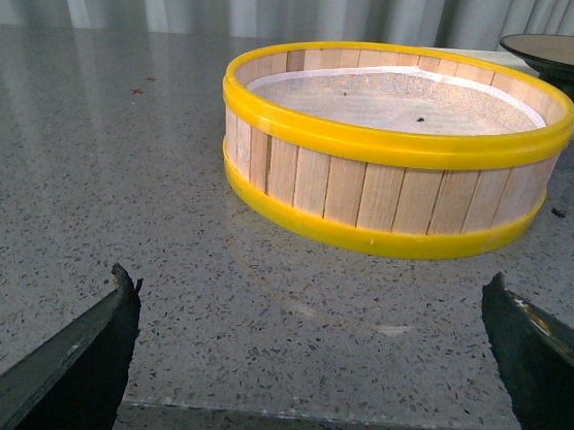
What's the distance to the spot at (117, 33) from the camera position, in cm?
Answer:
71.0 centimeters
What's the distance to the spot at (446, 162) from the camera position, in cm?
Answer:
19.0 centimeters
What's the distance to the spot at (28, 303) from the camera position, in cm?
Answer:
17.6 centimeters
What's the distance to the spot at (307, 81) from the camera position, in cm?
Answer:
36.2 centimeters
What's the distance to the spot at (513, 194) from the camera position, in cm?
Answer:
21.4 centimeters
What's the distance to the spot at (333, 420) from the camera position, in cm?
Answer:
14.4 centimeters
